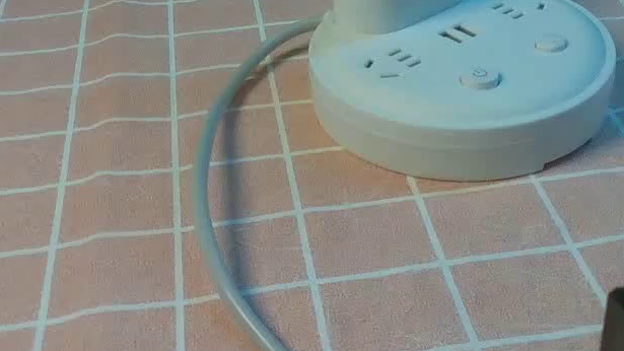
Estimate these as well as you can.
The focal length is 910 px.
I'm wondering how far the surface at (146, 197) is from the surface at (417, 143). Report lengths in metres. Leave out the unit.
0.113
Tell me how far into the scene the surface at (556, 248) sits, measured from the camera. Report lengths in metres. Leave out the unit.
0.335
Identify the one closer to the camera: the surface at (146, 197) or the surface at (166, 337).
surface at (166, 337)
Nearer to camera: the surface at (545, 6), or the surface at (368, 349)?
surface at (368, 349)
The surface at (417, 143) is less than 0.5 metres from camera, true? Answer yes or no.
yes
Range to the surface at (387, 192)? Report lengths in metres. Leave out the unit.
0.368
